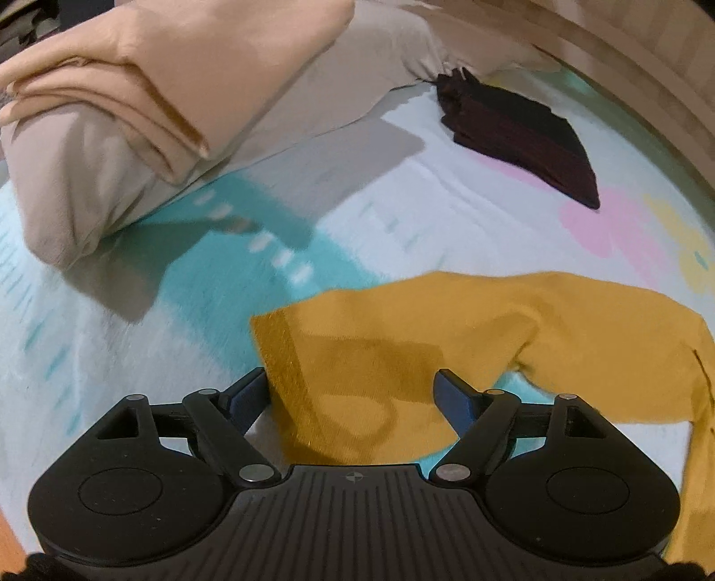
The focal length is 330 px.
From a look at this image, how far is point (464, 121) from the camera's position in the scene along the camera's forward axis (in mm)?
291

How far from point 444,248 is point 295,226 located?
0.094 m

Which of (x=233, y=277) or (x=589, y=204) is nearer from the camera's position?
(x=233, y=277)

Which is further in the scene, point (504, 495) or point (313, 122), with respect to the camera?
point (313, 122)

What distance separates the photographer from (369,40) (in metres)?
0.249

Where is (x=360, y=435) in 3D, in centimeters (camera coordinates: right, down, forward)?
(0.1, 5.9, 13.5)

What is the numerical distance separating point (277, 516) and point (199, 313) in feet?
0.402

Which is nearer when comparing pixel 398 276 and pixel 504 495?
pixel 504 495

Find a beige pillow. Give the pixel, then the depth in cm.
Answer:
(88, 178), 10.7 cm

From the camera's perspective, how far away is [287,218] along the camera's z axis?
0.619 feet

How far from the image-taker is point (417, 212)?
0.218 m

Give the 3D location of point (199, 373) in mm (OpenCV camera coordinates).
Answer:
(-71, 33, 134)

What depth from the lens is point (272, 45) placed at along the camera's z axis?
14.6cm

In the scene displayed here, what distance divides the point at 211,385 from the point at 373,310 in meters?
0.085

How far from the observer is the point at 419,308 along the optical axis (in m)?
0.171

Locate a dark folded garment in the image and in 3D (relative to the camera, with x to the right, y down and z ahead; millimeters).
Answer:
(528, 139), at (192, -181, 312)

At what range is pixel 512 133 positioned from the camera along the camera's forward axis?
30.6cm

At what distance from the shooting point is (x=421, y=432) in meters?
0.139

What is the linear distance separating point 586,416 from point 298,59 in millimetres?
224

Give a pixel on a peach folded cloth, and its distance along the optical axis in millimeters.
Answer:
(157,67), 104 millimeters
